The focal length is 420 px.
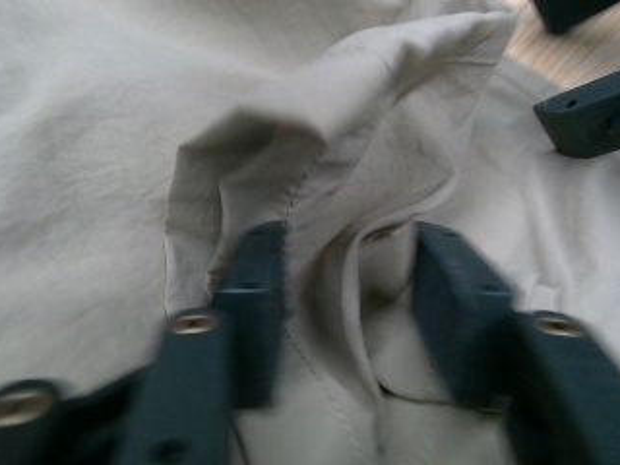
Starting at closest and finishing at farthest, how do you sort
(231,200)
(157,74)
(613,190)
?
(231,200)
(613,190)
(157,74)

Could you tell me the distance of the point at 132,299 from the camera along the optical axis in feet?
0.337

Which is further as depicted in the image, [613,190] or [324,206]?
[613,190]

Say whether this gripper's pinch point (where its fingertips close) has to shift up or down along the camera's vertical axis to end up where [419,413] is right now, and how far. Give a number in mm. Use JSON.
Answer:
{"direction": "down", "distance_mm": 31}

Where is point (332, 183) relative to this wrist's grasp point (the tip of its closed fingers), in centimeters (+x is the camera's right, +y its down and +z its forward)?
(-0.3, -2.1, 0.1)

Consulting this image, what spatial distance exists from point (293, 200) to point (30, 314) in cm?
6.9

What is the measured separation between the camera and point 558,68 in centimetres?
16.4

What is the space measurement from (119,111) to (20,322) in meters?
0.075

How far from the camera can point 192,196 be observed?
0.381 ft

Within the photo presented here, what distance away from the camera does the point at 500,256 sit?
0.360ft

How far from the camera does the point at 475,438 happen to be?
0.283ft

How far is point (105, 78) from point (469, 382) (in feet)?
0.513

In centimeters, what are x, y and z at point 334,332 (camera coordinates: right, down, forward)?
(0.6, 2.3, 9.7)

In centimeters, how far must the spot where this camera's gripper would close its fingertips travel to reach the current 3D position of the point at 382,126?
4.4

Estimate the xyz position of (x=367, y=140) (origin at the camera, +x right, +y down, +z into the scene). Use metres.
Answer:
(0.016, -0.026, 0.119)

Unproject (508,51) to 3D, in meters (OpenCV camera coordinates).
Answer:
(0.080, -0.073, 0.168)

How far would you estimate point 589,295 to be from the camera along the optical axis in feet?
0.324

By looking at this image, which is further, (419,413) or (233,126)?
(233,126)

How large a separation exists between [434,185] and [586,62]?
10.0 cm

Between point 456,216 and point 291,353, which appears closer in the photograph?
point 291,353

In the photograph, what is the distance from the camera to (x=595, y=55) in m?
0.167

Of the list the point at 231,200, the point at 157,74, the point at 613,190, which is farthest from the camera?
the point at 157,74

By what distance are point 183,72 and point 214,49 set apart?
1.7 cm

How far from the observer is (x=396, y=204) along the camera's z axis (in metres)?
0.118

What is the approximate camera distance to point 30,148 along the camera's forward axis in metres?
0.127

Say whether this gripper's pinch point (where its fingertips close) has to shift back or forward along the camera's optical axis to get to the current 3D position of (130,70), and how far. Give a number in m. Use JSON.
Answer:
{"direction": "forward", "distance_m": 0.046}

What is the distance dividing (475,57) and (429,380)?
0.363 ft
